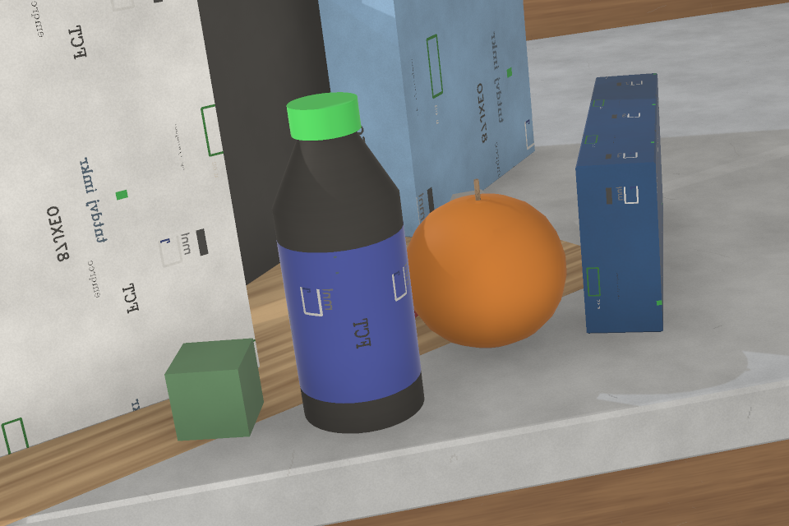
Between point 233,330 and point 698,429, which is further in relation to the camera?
point 233,330

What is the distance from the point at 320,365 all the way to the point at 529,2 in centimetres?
89.5

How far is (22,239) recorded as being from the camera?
1.747 feet

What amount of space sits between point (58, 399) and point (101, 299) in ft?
0.164

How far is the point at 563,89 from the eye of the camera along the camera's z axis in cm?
110.7

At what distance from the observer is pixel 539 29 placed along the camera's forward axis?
4.428 feet

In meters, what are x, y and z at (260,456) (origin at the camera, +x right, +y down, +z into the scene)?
(-0.058, 0.084, 0.525)

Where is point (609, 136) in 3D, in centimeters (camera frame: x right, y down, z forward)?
(10.9, -6.4, 61.7)

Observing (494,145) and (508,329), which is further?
(494,145)

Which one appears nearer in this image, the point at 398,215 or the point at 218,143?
the point at 398,215

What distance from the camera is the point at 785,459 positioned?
158.6 cm

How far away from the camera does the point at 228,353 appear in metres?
0.548

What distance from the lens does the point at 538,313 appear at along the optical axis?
574mm

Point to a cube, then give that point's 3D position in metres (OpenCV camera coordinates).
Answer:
[214, 389], at (-0.079, 0.056, 0.536)

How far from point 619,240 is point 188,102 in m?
0.213

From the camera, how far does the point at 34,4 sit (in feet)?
1.676

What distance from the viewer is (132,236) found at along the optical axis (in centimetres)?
55.8

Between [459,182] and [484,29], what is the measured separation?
109 mm
